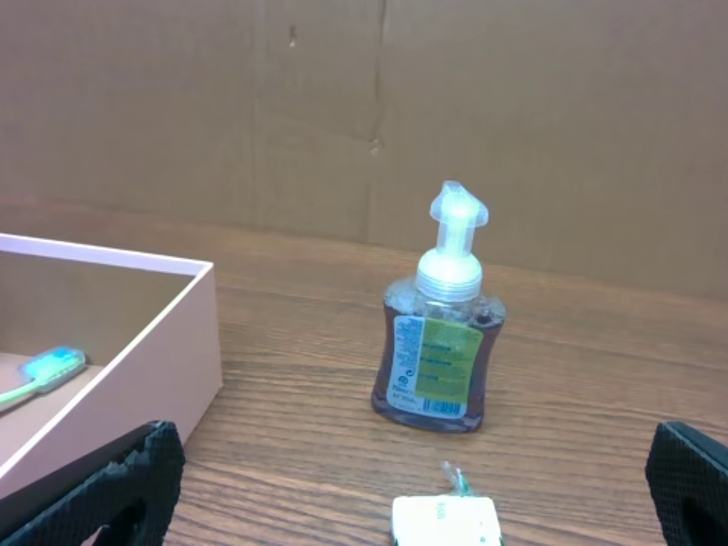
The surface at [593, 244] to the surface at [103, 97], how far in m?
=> 0.623 m
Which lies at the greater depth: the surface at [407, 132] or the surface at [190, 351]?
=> the surface at [407, 132]
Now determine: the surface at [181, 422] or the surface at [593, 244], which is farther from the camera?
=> the surface at [593, 244]
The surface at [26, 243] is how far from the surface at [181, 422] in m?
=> 0.165 m
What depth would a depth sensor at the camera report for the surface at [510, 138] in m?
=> 0.548 m
